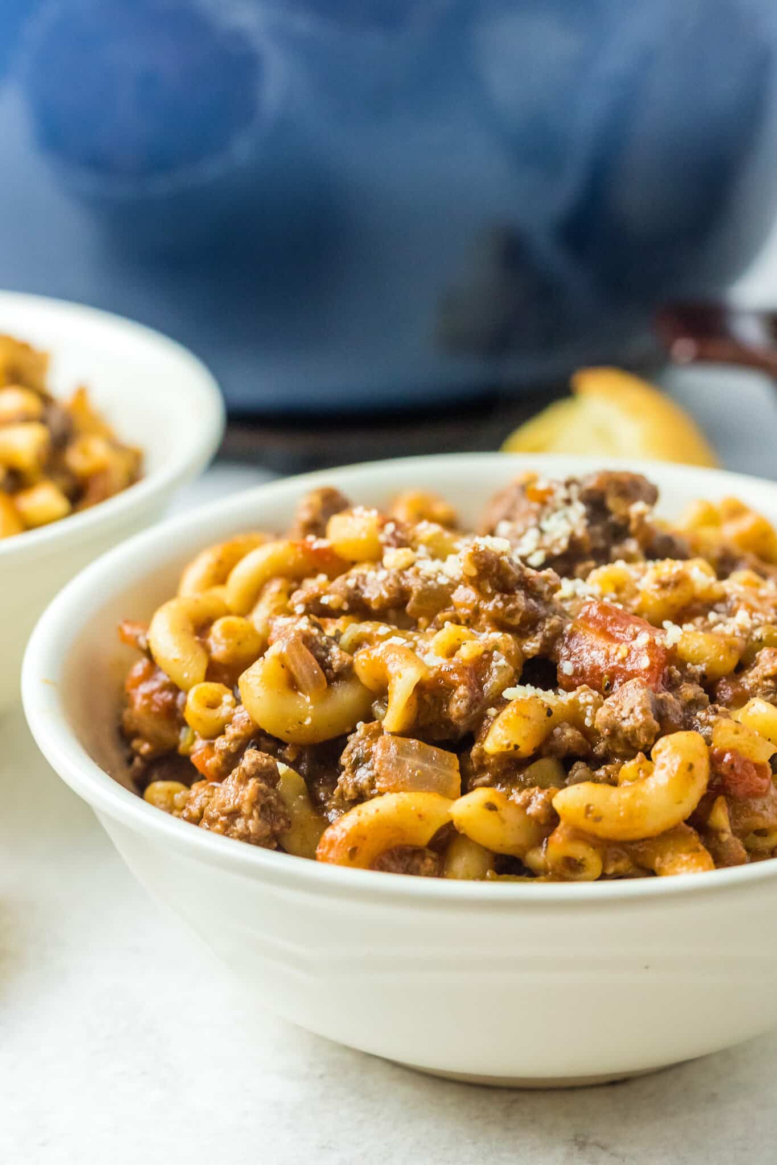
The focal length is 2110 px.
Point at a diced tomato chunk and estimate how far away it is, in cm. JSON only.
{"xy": [611, 650], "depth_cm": 40.6}
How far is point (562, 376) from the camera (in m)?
0.682
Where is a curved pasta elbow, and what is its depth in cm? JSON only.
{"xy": [642, 793], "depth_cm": 37.1}
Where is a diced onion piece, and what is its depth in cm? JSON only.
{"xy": [415, 768], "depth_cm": 38.9}
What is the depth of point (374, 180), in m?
0.603
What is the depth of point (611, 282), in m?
0.656
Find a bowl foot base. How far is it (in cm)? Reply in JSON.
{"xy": [535, 1079], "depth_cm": 39.0}
